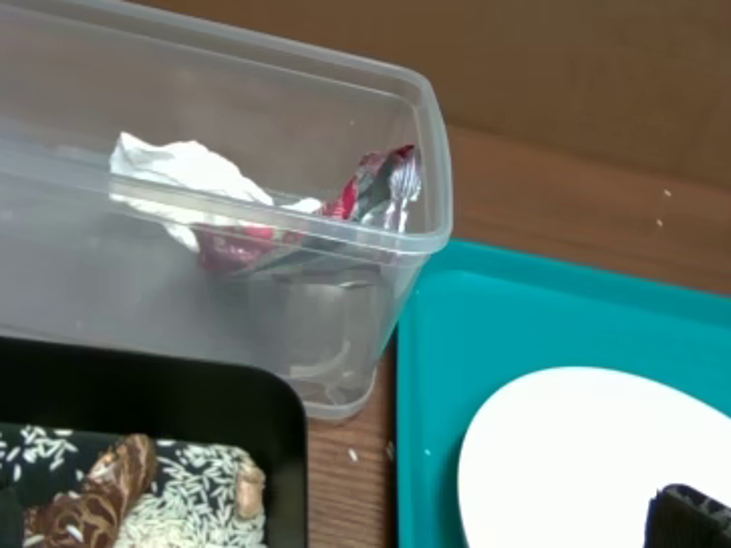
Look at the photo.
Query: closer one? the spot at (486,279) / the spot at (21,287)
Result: The spot at (21,287)
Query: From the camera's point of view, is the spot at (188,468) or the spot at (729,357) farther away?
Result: The spot at (729,357)
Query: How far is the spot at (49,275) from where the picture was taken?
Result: 0.262 m
